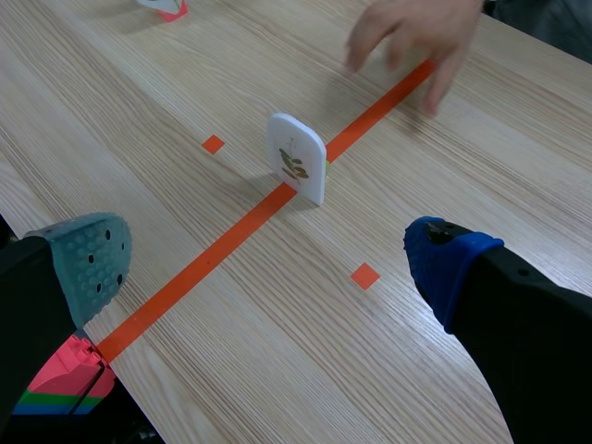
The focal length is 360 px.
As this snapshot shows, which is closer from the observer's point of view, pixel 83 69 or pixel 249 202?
pixel 249 202

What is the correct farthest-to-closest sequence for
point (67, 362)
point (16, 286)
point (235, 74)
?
point (235, 74) > point (67, 362) > point (16, 286)

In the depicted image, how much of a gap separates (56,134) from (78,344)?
25.8 centimetres

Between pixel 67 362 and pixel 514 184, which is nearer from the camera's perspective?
pixel 67 362

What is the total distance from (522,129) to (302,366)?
1.130 feet

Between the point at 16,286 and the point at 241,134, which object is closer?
the point at 16,286

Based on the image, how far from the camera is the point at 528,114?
0.405m

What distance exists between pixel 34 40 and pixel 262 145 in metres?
0.378

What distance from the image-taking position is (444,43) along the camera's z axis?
1.141ft

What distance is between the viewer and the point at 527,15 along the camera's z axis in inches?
18.72

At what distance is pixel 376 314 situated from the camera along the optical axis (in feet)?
1.028

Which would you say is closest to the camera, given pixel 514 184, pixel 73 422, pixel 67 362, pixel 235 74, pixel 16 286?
pixel 16 286

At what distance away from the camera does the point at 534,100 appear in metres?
0.414

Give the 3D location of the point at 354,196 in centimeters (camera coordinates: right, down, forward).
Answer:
(5.4, -2.4, 36.6)

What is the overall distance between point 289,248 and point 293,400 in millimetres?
131

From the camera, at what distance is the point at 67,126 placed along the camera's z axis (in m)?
0.421

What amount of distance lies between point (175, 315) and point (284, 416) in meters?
0.126

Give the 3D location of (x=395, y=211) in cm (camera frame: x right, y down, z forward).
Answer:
(9.3, -0.9, 35.7)

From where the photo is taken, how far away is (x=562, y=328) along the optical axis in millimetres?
64

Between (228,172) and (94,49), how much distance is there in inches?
11.25

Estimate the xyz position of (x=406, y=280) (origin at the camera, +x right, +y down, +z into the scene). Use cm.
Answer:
(9.5, 5.4, 32.6)

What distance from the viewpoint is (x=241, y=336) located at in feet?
1.016

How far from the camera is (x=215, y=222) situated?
0.358 metres
